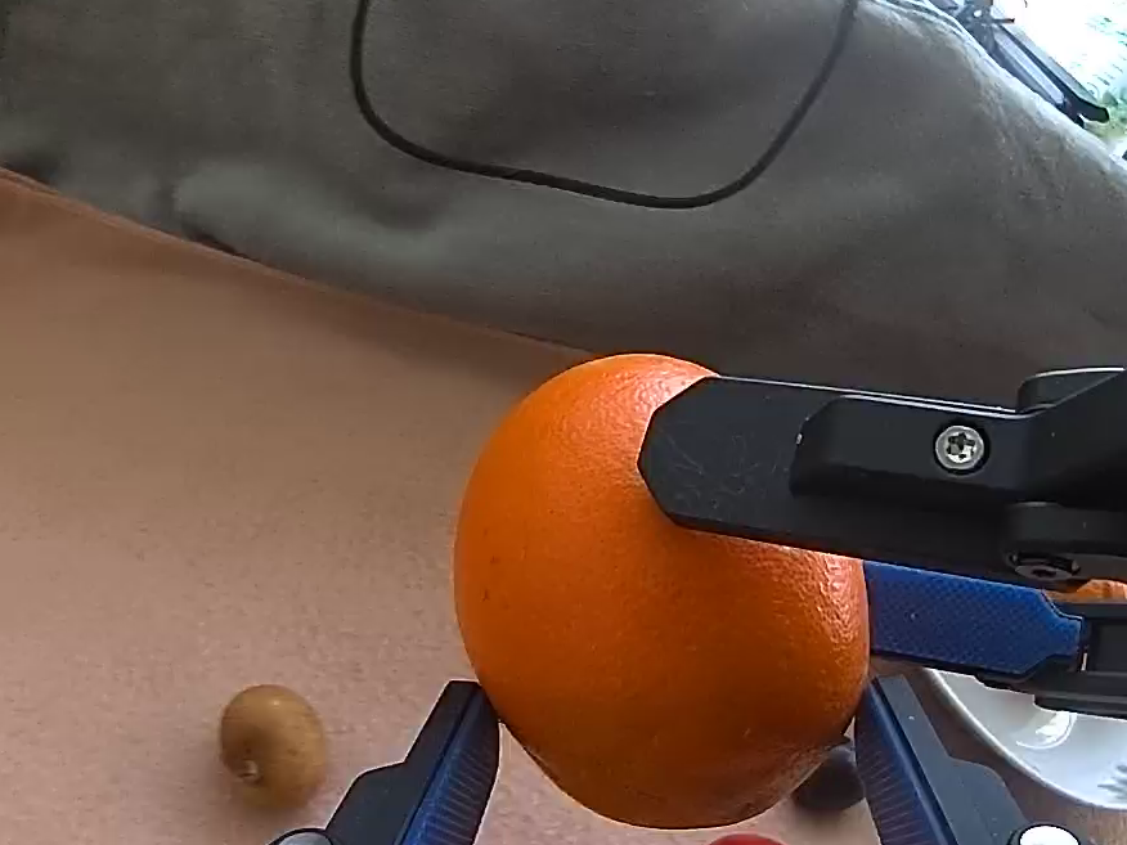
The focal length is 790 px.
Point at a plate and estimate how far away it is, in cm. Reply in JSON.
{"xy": [1085, 758], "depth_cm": 27.9}
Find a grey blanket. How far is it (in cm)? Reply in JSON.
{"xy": [935, 236], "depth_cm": 29.0}
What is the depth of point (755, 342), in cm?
31.8
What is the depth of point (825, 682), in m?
0.10
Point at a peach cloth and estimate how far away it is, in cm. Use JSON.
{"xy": [55, 479], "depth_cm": 18.1}
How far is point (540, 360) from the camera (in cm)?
31.3
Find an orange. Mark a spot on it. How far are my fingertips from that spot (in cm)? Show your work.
Where the fingertips would meet: pixel (679, 695), depth: about 13.1 cm
Orange: pixel (678, 677), depth: about 9.5 cm
Ahead = object depth - fingertip depth = 9.5 - 13.1 = -3.6 cm
Right of the fingertips: about 0.0 cm
Down from the fingertips: about -1.2 cm
Straight-line distance = sqrt(ahead^2 + right^2 + down^2) = sqrt((-3.6)^2 + 0.0^2 + (-1.2)^2) = 3.8 cm
